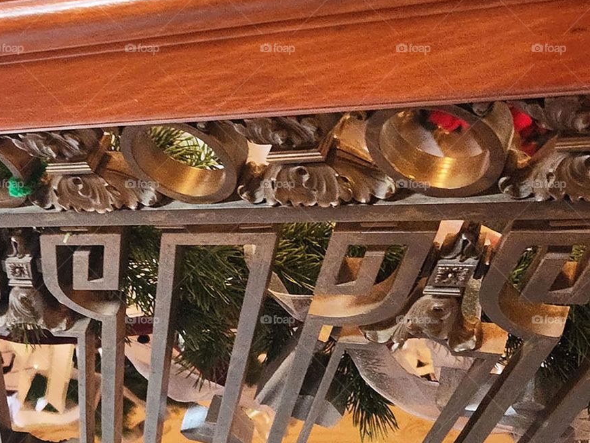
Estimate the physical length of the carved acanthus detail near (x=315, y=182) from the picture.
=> 137 millimetres
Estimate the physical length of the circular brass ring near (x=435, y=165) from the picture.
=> 119 millimetres
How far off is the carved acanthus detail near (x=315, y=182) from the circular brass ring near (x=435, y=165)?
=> 105 millimetres
